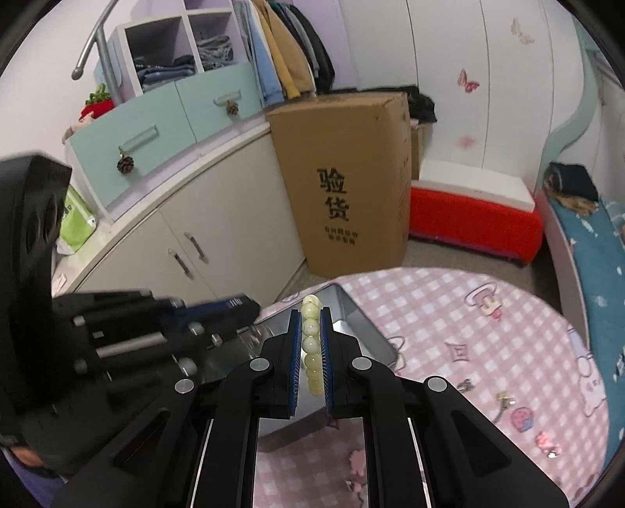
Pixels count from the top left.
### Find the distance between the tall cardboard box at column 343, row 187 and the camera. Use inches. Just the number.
32.2

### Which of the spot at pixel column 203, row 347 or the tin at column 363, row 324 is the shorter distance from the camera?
spot at pixel column 203, row 347

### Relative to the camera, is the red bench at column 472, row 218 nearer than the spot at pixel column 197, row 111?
no

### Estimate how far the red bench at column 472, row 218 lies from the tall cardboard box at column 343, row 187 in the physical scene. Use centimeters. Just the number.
68.2

